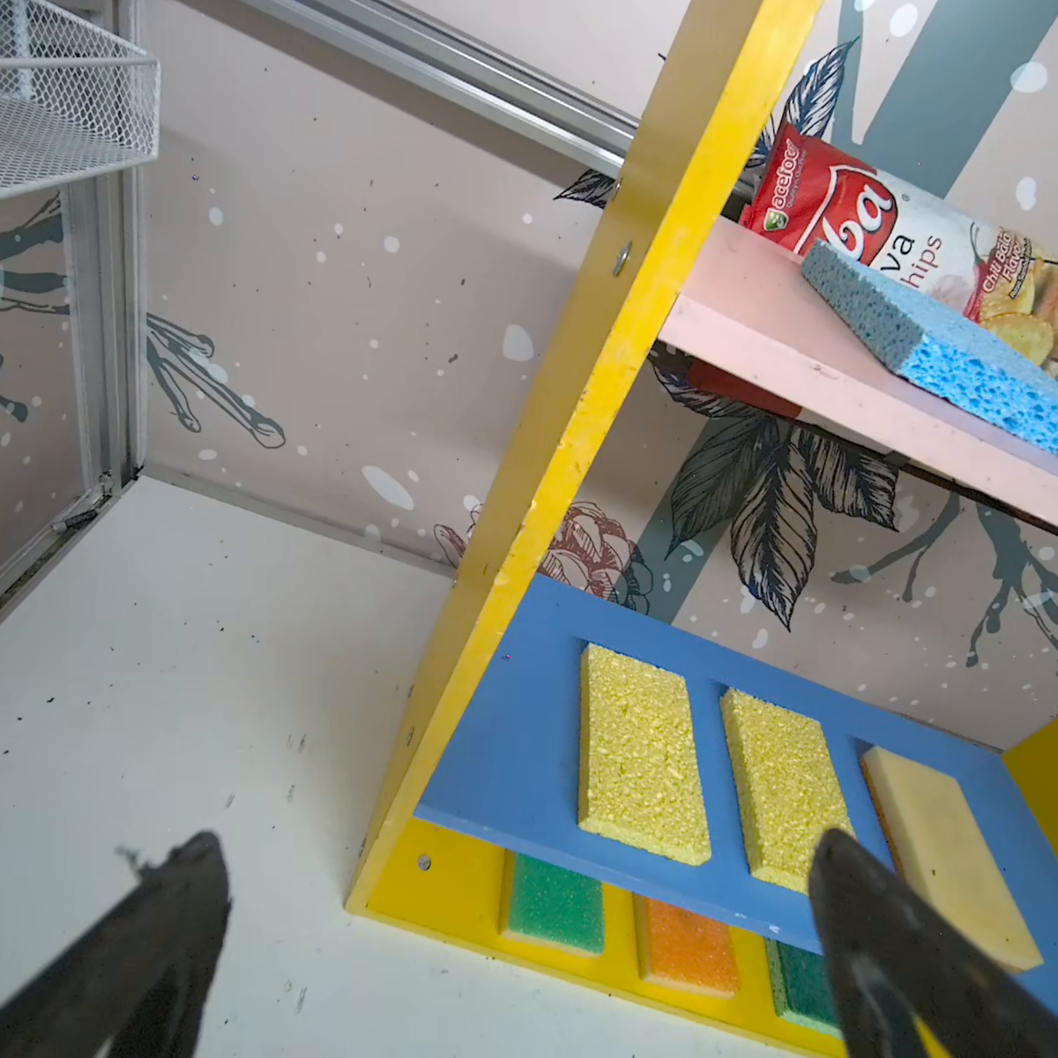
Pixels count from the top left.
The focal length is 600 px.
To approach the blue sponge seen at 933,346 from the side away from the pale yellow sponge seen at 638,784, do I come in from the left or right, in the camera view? right
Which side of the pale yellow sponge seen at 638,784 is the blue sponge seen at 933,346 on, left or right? right
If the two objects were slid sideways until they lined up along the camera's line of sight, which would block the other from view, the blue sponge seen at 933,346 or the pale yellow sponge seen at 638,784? the blue sponge
